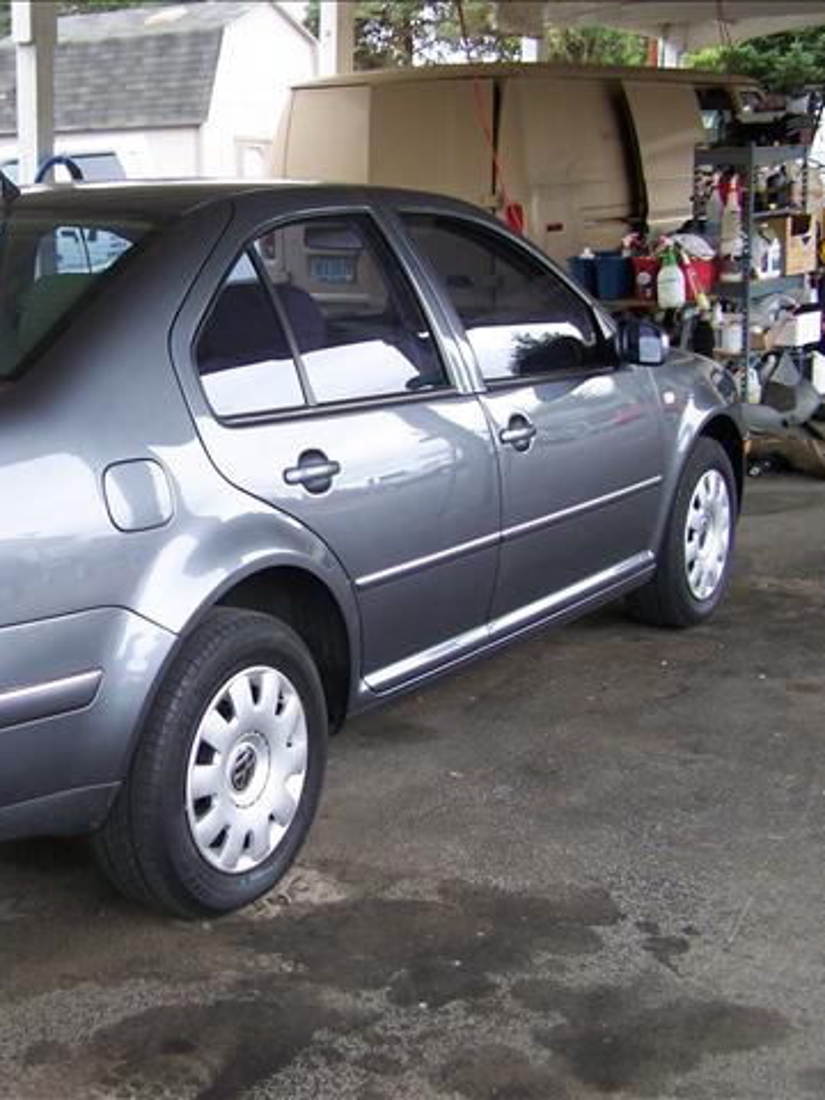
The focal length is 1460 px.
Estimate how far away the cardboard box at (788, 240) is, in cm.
838.3
